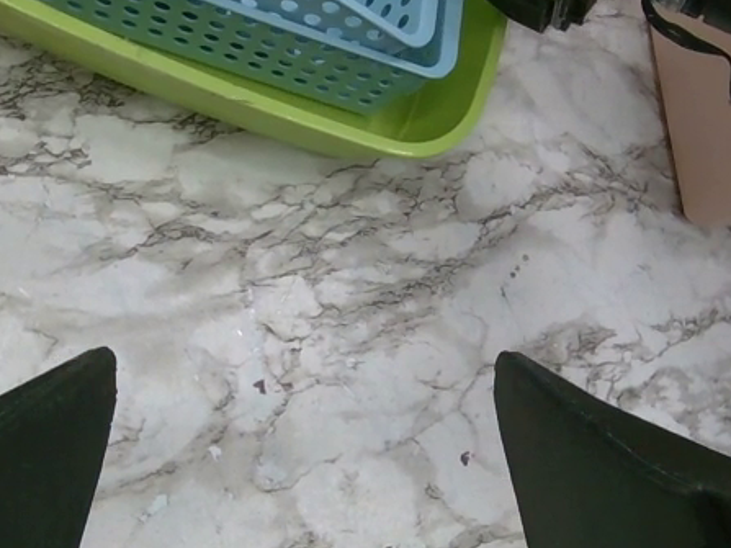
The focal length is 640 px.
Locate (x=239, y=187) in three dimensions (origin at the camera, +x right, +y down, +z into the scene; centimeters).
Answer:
(-7.9, -5.4, 39.9)

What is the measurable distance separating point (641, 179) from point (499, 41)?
22.5 centimetres

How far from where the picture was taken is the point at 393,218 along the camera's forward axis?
0.444 m

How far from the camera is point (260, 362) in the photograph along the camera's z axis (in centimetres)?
38.7

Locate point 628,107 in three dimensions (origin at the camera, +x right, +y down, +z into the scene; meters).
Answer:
(0.227, -0.144, 0.567)

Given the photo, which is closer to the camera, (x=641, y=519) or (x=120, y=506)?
(x=641, y=519)

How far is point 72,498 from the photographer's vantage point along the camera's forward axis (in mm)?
121

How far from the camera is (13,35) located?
34.4 cm

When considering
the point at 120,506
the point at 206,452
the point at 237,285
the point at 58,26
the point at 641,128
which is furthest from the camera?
the point at 641,128

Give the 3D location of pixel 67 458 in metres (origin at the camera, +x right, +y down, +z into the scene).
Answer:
(-0.057, 0.035, 0.118)

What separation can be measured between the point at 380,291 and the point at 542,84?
9.16 inches

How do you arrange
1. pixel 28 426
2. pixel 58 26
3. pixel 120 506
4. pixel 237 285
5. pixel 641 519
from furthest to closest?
pixel 237 285 → pixel 120 506 → pixel 58 26 → pixel 28 426 → pixel 641 519

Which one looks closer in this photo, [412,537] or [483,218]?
[412,537]

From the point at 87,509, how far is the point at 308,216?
302 millimetres

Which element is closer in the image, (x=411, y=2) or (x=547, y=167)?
(x=411, y=2)

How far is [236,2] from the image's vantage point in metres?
0.323

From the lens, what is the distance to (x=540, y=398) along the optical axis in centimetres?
11.8

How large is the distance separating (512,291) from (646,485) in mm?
406

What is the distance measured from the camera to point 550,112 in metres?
0.525

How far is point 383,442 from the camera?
41.4 centimetres

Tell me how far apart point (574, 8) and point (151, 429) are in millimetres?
330

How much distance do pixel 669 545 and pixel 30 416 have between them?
9.6 cm

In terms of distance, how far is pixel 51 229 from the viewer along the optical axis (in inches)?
13.66
